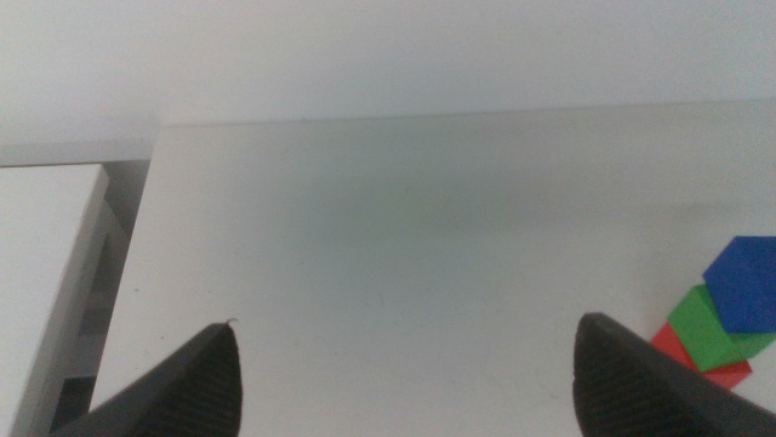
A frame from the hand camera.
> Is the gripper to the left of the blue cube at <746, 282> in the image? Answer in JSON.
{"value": true}
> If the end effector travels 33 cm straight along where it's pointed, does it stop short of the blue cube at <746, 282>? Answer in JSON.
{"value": false}
